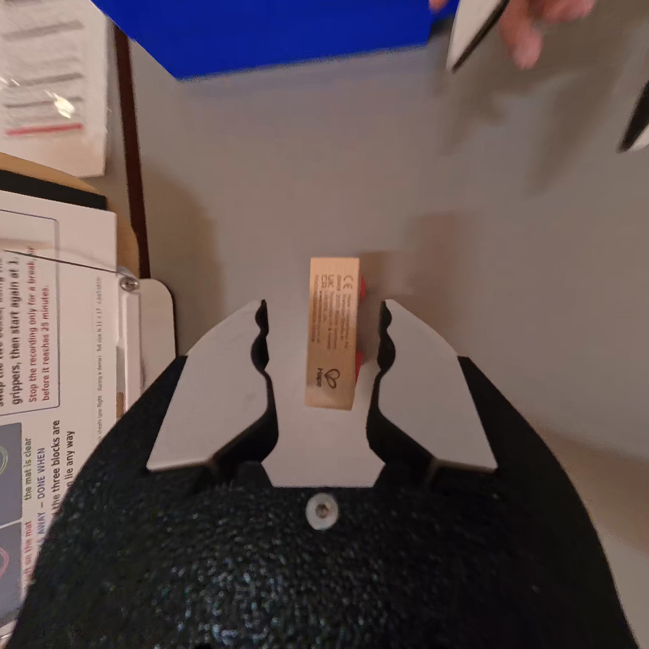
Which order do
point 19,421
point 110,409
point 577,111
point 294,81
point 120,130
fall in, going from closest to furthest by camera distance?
point 19,421
point 110,409
point 577,111
point 294,81
point 120,130

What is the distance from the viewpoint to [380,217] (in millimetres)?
270

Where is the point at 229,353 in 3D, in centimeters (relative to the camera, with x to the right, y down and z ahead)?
(-3.2, 1.0, 9.1)

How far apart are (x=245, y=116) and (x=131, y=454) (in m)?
0.34

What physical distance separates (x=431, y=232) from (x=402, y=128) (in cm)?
10.3

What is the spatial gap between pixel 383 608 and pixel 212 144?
0.38 metres

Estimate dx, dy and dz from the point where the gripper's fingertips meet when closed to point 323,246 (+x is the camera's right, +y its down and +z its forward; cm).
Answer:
(0.0, -7.0, 13.9)

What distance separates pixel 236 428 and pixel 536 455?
0.07m

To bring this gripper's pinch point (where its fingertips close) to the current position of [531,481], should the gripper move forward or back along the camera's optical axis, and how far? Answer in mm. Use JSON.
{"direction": "back", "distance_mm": 86}

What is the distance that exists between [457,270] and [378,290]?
76 millimetres

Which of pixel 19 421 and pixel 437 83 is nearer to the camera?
pixel 19 421

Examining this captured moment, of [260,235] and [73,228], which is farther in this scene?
[260,235]

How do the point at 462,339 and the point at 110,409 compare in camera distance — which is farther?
the point at 462,339

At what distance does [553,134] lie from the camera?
23.9cm

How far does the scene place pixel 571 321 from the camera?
0.797 ft

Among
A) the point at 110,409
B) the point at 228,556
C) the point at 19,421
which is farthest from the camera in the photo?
the point at 110,409

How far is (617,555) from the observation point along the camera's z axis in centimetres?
24.2

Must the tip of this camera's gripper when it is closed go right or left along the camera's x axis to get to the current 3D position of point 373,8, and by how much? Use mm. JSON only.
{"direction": "right", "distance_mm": 39}

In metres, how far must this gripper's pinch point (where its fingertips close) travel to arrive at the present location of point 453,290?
0.17

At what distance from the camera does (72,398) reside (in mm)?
190

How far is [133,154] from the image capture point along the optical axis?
0.32m

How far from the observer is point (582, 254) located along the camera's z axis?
23.9cm

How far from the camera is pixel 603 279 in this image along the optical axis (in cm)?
23.7

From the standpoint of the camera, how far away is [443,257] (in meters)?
0.26

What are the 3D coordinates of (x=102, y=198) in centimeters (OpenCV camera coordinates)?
(-16.5, -9.4, 20.3)

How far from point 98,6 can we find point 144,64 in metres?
0.10

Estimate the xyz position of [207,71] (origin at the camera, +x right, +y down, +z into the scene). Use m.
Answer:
(-0.124, -0.268, 0.288)
